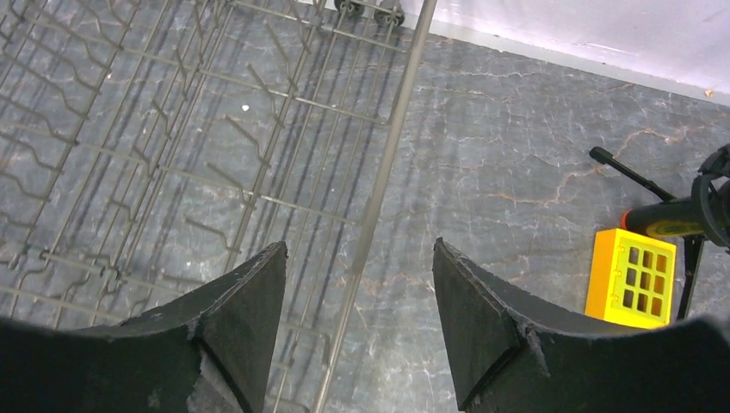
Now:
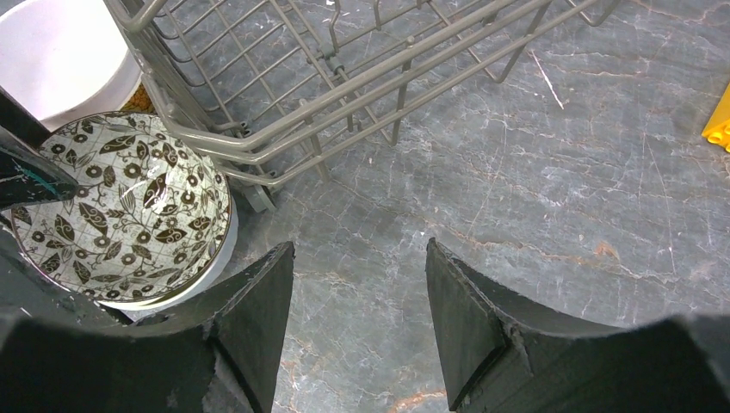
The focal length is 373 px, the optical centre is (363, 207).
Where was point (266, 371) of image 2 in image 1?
on the gripper
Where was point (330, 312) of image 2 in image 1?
out of view
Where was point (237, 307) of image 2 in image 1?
on the gripper
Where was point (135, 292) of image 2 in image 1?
out of view
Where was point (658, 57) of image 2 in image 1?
[533, 250]
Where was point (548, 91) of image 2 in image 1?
hidden
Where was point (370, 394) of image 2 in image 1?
out of view
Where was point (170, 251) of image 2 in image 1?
out of view
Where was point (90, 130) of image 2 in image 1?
out of view
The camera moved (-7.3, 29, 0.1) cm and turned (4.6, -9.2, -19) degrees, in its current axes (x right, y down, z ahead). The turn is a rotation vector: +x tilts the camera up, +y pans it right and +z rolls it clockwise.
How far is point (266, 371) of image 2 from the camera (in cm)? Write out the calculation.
Match in image 1: it moves with the camera, so can't triangulate
Depth ≈ 10.7 cm
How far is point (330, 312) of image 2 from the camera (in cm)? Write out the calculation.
Match in image 1: out of view, so can't triangulate
Depth ≈ 29.9 cm
